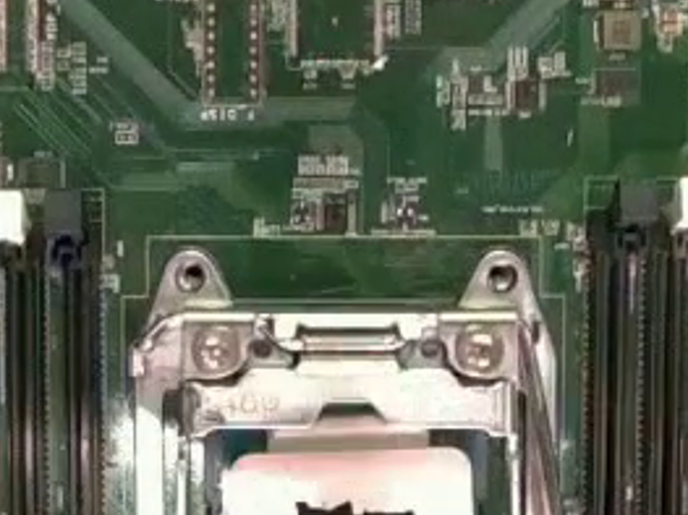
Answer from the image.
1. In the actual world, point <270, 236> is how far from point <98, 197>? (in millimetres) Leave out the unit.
32
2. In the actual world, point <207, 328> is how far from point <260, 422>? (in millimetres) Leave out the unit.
19
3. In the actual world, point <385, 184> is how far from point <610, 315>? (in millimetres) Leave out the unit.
47
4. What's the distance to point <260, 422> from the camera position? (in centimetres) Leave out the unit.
18.6
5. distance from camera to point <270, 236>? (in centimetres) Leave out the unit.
18.9
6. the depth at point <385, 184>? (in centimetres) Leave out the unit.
18.9
